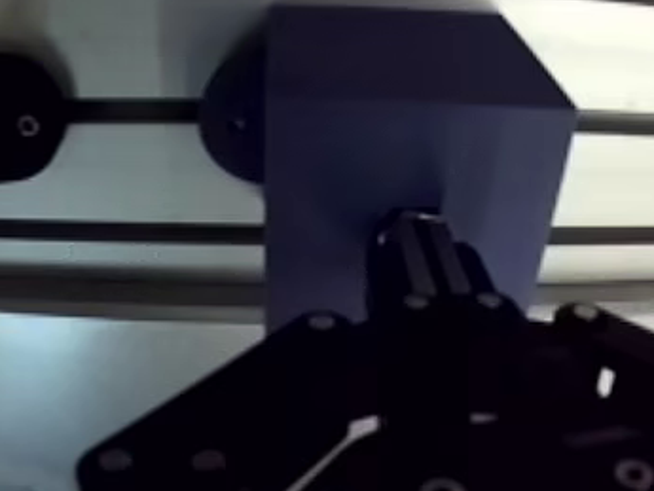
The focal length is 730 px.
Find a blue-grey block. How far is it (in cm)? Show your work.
Location: (419, 109)
Edge pixels: (266, 167), (562, 167)
Size in the image = 562 - 266 = 296 px
Real size ~ 7.3 cm
Distance from the camera = focal length * real size / size in the image = 730 * 7.3 / 296 = 18.0 cm
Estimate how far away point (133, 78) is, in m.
0.23
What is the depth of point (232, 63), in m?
0.23
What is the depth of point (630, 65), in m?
0.23
